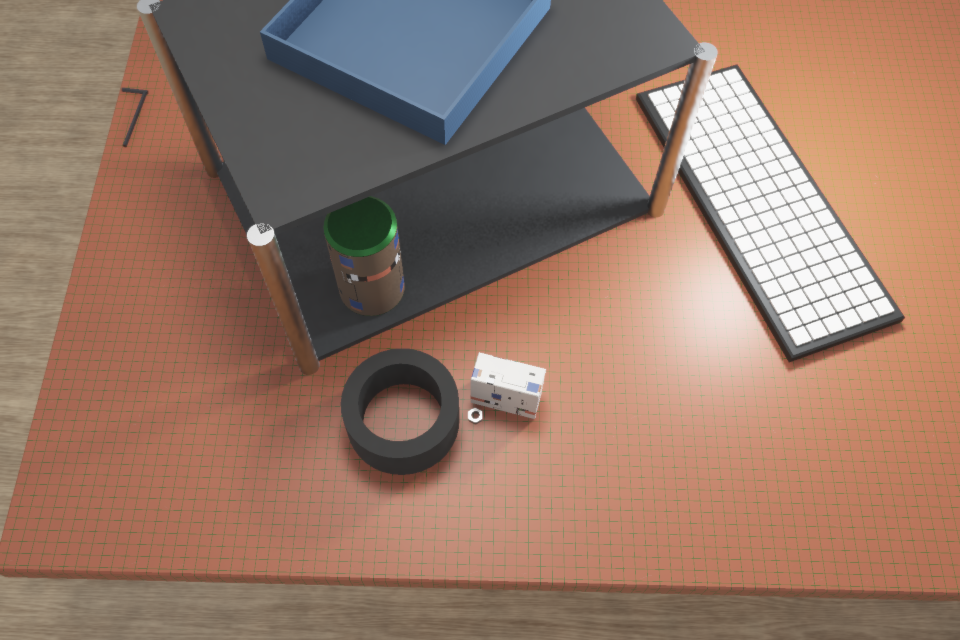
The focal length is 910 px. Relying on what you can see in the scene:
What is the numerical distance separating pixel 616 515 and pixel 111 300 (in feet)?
1.79

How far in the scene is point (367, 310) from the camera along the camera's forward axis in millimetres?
902

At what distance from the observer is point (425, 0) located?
79.9cm

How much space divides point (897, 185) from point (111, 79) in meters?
1.63

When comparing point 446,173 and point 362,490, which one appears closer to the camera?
point 362,490

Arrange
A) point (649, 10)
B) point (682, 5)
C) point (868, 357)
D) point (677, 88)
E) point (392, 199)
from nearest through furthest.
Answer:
point (649, 10)
point (868, 357)
point (392, 199)
point (677, 88)
point (682, 5)

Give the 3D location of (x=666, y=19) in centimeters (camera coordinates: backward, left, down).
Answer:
(-79.6, -16.2, -26.2)

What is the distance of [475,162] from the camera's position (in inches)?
39.62

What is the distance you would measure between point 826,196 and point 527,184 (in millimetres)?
328

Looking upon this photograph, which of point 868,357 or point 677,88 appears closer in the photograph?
point 868,357

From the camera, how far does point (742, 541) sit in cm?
82.5

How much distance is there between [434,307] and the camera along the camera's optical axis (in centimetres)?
92.8

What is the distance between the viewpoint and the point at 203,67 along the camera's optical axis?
0.77 metres

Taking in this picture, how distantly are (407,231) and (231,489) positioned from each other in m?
0.32

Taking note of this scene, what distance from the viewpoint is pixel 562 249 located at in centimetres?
96.1

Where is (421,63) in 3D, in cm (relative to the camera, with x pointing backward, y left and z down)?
(-76.6, 4.9, -21.5)

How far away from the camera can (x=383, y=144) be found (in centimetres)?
73.0
